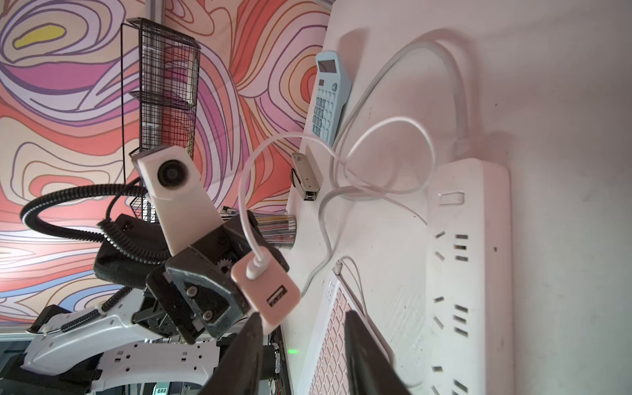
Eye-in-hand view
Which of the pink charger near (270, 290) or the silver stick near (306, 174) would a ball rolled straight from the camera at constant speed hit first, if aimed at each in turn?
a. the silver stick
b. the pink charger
b. the pink charger

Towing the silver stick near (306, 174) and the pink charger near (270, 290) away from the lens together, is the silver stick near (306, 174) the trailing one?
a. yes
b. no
b. no

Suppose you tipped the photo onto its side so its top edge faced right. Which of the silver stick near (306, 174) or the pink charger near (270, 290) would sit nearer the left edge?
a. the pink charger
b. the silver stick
a. the pink charger

